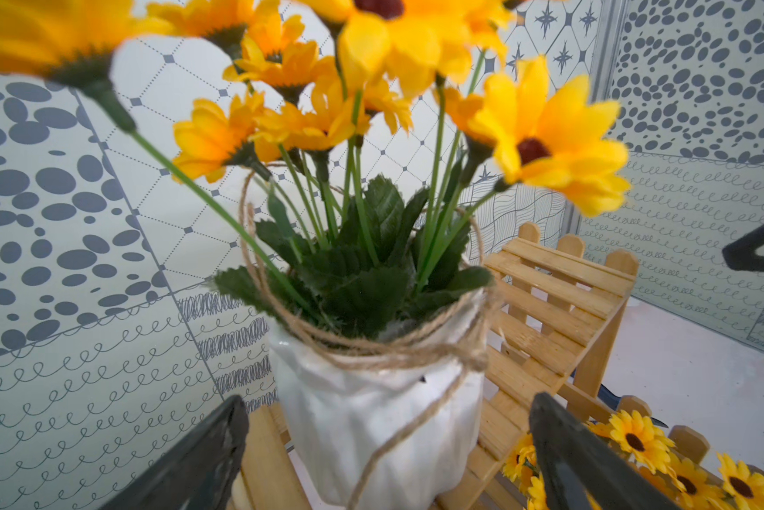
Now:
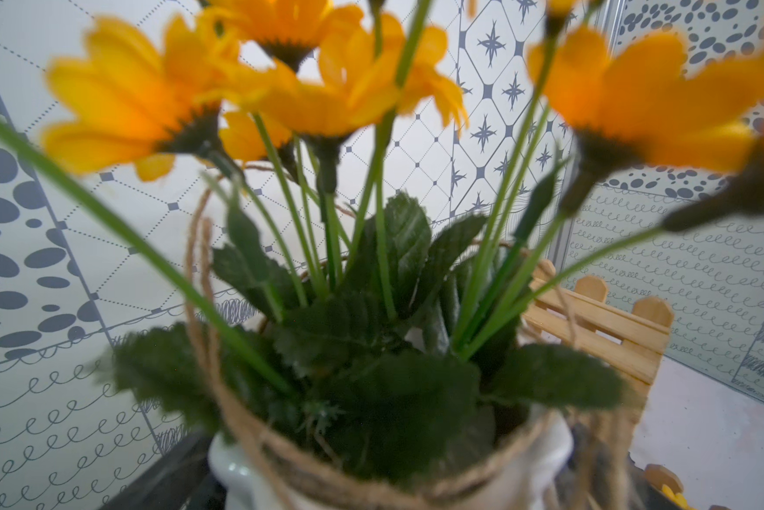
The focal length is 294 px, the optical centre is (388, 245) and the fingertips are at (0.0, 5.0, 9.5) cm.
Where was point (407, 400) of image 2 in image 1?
[377, 304]
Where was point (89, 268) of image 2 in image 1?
[158, 245]
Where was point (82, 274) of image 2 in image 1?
[152, 250]
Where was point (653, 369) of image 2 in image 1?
[610, 308]
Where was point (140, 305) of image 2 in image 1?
[196, 274]
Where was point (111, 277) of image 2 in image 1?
[173, 252]
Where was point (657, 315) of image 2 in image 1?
[624, 265]
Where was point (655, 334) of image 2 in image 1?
[620, 281]
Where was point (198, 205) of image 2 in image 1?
[241, 195]
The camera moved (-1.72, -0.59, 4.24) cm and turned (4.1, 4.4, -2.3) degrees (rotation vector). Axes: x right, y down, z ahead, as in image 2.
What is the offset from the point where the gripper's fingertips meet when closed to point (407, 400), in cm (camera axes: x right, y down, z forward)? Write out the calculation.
In image 1: (377, 304)
Lens distortion: small
Without the rotation = (377, 304) rotated by (-4.1, -4.4, 2.3) degrees = (351, 326)
Disparity in y = 326 - 400 = -74 px
Pixels from centre = 326 - 245 = 81 px
Depth = (focal length * move down - pixels from centre * move ahead) / disparity = (294 * (-0.59) - 81 * 4.24) / (-74) = (-173.46 - 343.44) / (-74) = -516.9 / (-74) = 7.0 cm
Right of the camera: about 0.4 cm
Down from the camera: about 3.5 cm
Offset = (right, down, depth) - fingertips = (0.4, 3.5, 7.0) - (0.0, 5.0, 9.5) = (0.4, -1.5, -2.5) cm
Would closing now pinch that exact spot? no
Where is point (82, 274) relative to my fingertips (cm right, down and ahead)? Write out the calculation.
In image 1: (152, 250)
Lens distortion: small
Without the rotation = (152, 250) rotated by (-4.1, -4.4, 2.3) degrees = (111, 262)
Disparity in x = 111 - 82 = 29 px
Pixels from centre = 111 - 388 = -277 px
Depth = (focal length * move right - pixels from centre * move ahead) / disparity = (294 * (-1.72) - (-277) * 4.24) / 29 = (-505.68 - (-1174.48)) / 29 = 668.8 / 29 = 23.1 cm
Right of the camera: about -24.2 cm
Down from the camera: about 2.1 cm
Offset = (right, down, depth) - fingertips = (-24.2, 2.1, 23.1) - (0.0, 5.0, 9.5) = (-24.2, -2.9, 13.6) cm
Would closing now pinch that exact spot? no
